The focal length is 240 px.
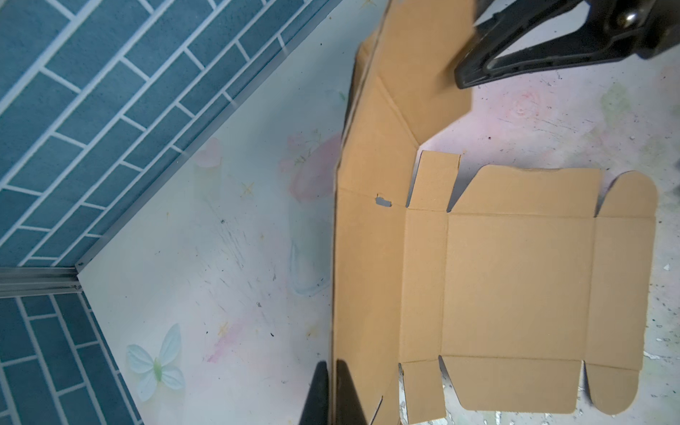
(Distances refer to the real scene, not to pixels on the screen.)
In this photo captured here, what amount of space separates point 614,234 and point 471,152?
0.528 feet

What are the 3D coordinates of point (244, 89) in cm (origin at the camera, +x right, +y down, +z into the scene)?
(-16.7, -19.7, 43.0)

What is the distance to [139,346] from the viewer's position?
359 millimetres

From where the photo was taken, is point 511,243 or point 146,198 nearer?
point 511,243

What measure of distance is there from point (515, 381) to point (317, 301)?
0.782 feet

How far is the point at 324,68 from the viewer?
0.395 meters

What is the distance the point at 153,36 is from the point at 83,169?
20.6cm

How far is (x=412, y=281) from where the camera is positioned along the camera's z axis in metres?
0.271

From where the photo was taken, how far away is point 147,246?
392 mm

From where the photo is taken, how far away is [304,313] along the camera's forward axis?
32.3cm

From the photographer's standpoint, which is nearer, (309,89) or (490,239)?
(490,239)

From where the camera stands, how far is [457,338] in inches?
10.46

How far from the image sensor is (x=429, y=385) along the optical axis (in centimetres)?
26.1

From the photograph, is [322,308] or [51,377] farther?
[51,377]

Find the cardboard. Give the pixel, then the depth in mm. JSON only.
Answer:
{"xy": [517, 284], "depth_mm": 267}

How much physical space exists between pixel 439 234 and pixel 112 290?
523mm

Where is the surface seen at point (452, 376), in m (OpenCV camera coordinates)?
(0.125, 0.171, 0.262)

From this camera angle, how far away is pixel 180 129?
0.404 m
